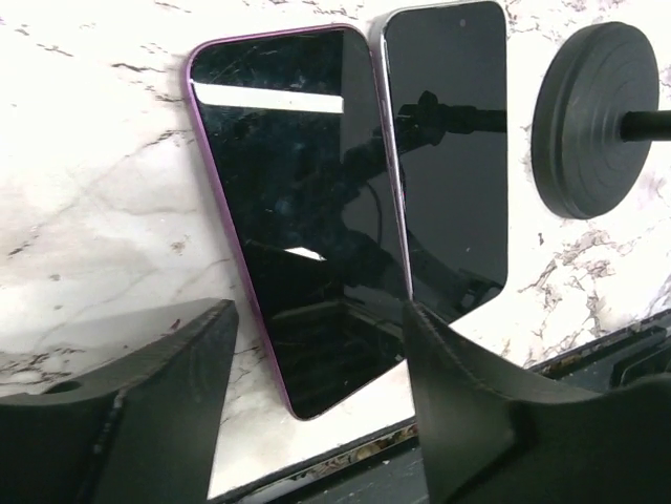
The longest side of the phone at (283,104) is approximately 15 centimeters.
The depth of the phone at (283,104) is 14 centimeters.
